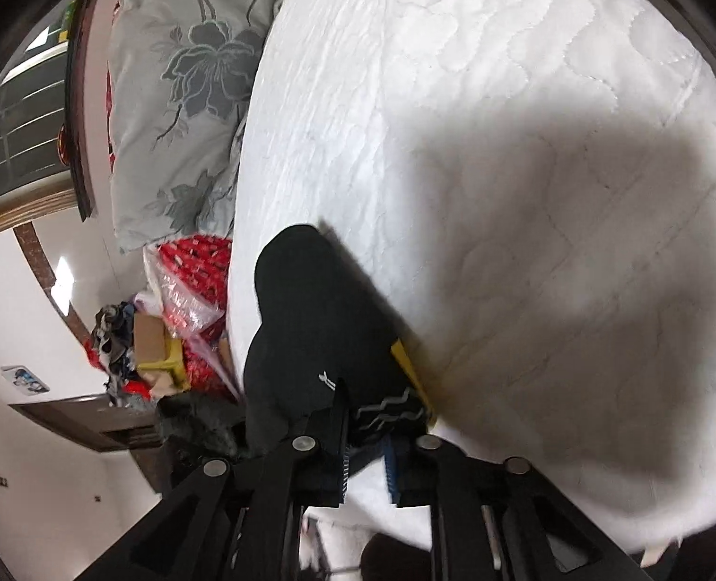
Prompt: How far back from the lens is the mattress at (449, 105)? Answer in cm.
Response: 7.9

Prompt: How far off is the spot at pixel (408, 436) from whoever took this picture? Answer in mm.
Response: 84

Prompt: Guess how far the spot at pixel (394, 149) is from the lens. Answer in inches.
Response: 4.1

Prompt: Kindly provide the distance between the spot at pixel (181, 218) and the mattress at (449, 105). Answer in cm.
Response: 53.4

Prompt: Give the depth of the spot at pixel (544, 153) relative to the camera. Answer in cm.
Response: 5.8

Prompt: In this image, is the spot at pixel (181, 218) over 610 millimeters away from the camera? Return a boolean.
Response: false

